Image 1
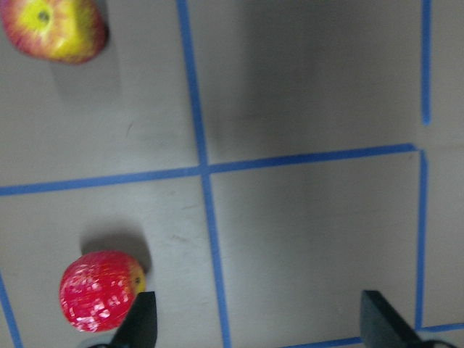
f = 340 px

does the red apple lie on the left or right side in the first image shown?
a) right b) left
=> b
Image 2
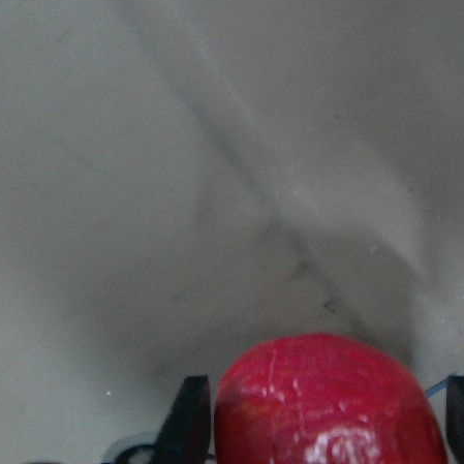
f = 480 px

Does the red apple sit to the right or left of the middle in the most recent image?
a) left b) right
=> b
